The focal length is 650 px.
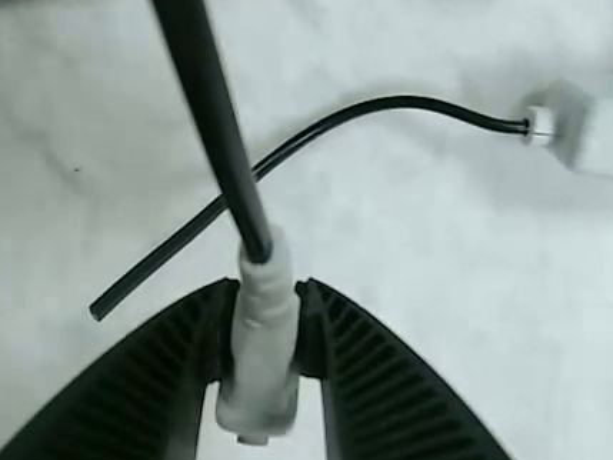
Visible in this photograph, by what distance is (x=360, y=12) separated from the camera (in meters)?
0.165

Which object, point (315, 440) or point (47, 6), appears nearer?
point (47, 6)

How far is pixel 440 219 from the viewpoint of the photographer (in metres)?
0.178

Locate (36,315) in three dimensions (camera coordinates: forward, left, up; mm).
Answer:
(187, 78, -25)

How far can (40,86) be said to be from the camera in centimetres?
17.0

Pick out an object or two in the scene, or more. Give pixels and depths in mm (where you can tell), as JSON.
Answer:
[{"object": "thin black wire", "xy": [372, 106]}, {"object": "small white moulded plug", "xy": [259, 352], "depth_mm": 120}]

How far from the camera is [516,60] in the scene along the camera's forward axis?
0.550ft

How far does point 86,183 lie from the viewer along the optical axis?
0.580 feet

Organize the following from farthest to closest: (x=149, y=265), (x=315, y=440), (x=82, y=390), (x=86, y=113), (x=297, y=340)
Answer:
(x=315, y=440) > (x=86, y=113) > (x=149, y=265) > (x=297, y=340) > (x=82, y=390)

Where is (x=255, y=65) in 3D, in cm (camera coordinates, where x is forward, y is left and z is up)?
(16.8, 1.3, 4.3)

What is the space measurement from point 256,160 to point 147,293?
5.0 cm

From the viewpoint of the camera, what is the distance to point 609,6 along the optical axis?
0.164m

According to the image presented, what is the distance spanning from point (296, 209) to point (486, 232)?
5.2 centimetres

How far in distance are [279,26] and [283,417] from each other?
0.097m

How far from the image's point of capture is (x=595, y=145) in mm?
144

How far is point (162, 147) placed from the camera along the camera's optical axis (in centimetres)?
17.4

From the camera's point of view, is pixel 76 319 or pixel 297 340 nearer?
pixel 297 340

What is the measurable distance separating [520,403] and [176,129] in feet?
0.409
